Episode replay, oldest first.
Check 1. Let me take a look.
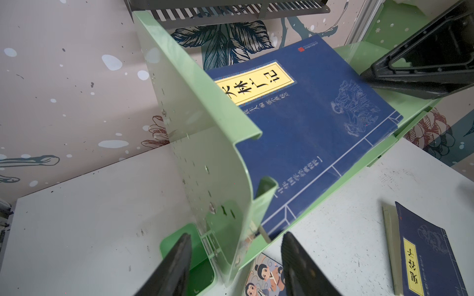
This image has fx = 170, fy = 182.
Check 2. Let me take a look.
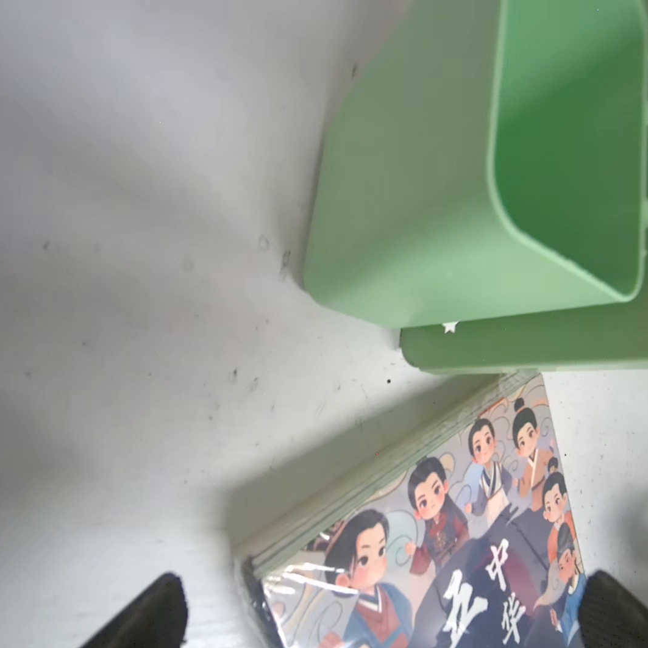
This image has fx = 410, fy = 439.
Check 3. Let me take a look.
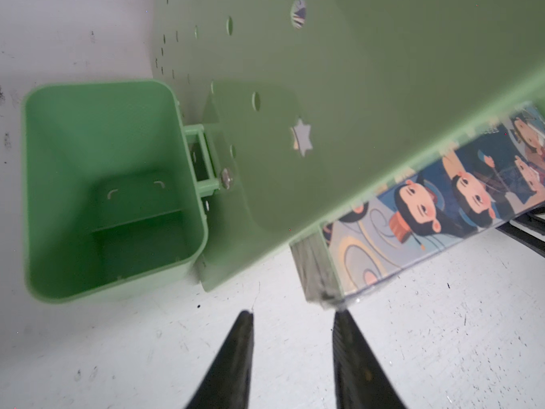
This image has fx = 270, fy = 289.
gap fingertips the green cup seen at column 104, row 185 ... 0.175 m
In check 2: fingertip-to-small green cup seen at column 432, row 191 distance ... 0.086 m
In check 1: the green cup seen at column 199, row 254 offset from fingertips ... 0.068 m left, 0.233 m down, 0.138 m forward
